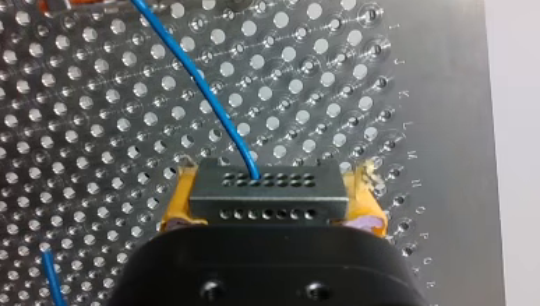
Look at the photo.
The surface at 243,32 or the surface at 147,187, which one's closer?
It looks like the surface at 243,32 is nearer.
The surface at 346,17 or the surface at 113,242, which one's closer?
It looks like the surface at 346,17 is nearer.
Estimate the distance between the camera and the surface at 394,118. Give it in millimetres.
Depth: 265 millimetres.
